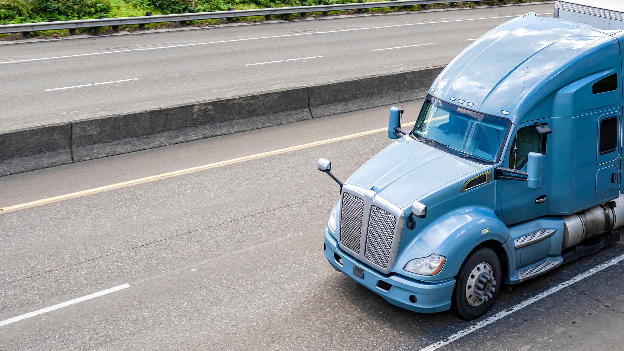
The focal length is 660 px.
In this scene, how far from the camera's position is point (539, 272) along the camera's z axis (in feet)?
25.1

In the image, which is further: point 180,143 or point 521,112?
point 180,143

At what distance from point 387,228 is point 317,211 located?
314 cm

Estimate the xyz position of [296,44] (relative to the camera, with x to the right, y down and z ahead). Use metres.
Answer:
(-0.54, -4.52, 22.90)

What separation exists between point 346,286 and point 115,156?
6.45 meters

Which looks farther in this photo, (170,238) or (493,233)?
(170,238)

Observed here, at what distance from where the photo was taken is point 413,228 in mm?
6885

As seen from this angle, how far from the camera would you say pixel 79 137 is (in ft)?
40.1

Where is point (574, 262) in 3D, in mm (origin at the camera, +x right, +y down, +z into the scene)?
(3423, 1133, 8545)

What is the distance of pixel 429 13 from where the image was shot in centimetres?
3154

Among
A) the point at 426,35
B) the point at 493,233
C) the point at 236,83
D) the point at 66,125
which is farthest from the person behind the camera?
the point at 426,35

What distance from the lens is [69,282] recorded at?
7.99 metres

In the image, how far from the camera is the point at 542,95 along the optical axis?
7.50m

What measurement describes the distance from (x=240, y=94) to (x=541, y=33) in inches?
309

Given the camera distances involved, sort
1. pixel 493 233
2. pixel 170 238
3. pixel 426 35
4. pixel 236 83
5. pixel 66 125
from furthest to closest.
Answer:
1. pixel 426 35
2. pixel 236 83
3. pixel 66 125
4. pixel 170 238
5. pixel 493 233

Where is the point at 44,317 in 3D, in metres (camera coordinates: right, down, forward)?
(-2.92, 1.55, 7.27)

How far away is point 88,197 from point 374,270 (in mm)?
5532

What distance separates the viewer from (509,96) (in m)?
7.52

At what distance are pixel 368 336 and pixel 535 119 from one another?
10.2 feet

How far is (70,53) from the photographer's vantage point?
68.6 feet

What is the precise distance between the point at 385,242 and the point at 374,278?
412 mm

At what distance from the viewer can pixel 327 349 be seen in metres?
6.64

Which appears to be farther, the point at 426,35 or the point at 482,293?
the point at 426,35
